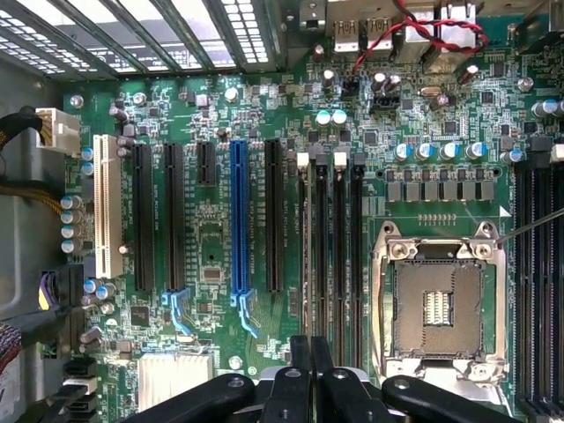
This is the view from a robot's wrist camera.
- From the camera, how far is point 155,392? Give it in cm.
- 21.0 cm
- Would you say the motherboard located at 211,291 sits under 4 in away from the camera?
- nope
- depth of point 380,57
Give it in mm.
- 203 mm
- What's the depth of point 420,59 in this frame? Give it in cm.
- 19.9 cm
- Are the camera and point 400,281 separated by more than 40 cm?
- nope
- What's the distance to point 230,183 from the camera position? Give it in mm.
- 207 mm
